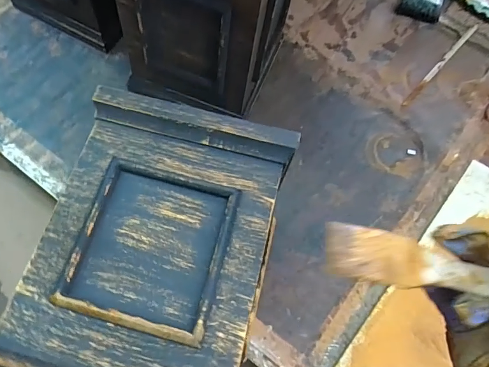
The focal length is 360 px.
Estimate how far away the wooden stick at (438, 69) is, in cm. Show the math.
Edges: (477, 24), (401, 106)
Real size ≈ 19.9 cm
Apparent size = sqrt((477 - 401)^2 + (106 - 24)^2) = 112 px
Distance from the camera = focal length * real size / apparent size = 360 * 19.9 / 112 = 64.0 cm
